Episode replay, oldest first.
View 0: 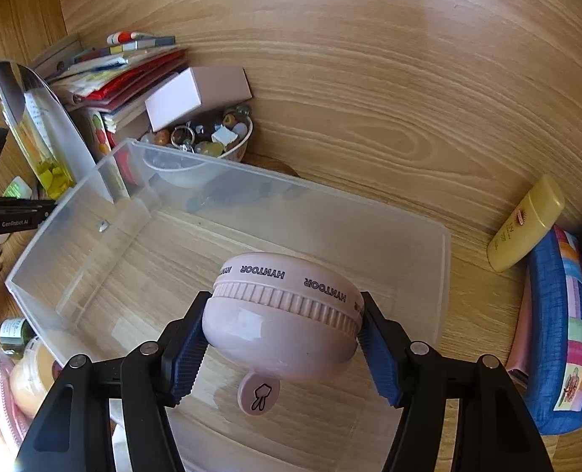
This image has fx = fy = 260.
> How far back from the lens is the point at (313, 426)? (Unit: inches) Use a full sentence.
The point at (313, 426) lies at roughly 5.3 inches from the camera.
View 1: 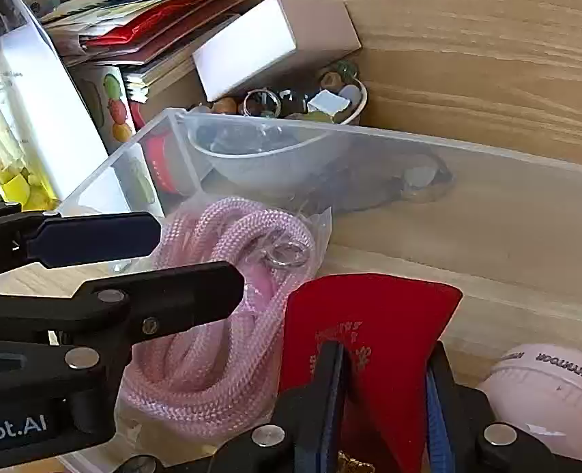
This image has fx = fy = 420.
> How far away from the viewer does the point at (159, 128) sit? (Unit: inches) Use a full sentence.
By my estimate, the point at (159, 128) is 8.5 inches from the camera.
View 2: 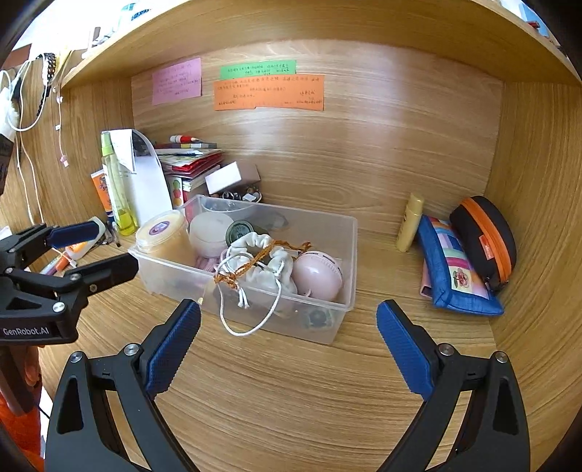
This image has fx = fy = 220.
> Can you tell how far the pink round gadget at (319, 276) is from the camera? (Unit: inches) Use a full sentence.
From where the picture was taken, the pink round gadget at (319, 276) is about 9.2 inches away.
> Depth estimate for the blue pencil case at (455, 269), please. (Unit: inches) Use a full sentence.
The camera is separated from the blue pencil case at (455, 269) by 8.9 inches.
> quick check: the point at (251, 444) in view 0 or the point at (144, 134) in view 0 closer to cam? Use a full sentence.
The nearer to the camera, of the point at (251, 444) in view 0 and the point at (144, 134) in view 0, is the point at (251, 444) in view 0.
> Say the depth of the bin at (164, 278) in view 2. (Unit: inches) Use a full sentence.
Along the camera's viewing axis, the bin at (164, 278) in view 2 is 9.2 inches out.
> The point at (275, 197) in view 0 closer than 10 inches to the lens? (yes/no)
yes
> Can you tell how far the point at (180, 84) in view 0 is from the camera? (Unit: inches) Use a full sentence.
The distance from the camera to the point at (180, 84) in view 0 comes out to 6.5 inches.
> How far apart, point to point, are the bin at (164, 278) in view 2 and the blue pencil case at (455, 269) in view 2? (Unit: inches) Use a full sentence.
The distance separating the bin at (164, 278) in view 2 and the blue pencil case at (455, 269) in view 2 is roughly 14.1 inches.
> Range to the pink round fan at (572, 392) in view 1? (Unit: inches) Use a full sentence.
Along the camera's viewing axis, the pink round fan at (572, 392) in view 1 is 3.3 inches out.
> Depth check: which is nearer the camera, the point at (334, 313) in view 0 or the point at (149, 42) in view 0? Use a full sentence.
Of the two, the point at (334, 313) in view 0 and the point at (149, 42) in view 0, the one nearest the camera is the point at (334, 313) in view 0.
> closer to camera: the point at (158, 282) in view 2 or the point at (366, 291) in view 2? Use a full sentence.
Looking at the point at (158, 282) in view 2 and the point at (366, 291) in view 2, what sits nearer the lens is the point at (158, 282) in view 2.
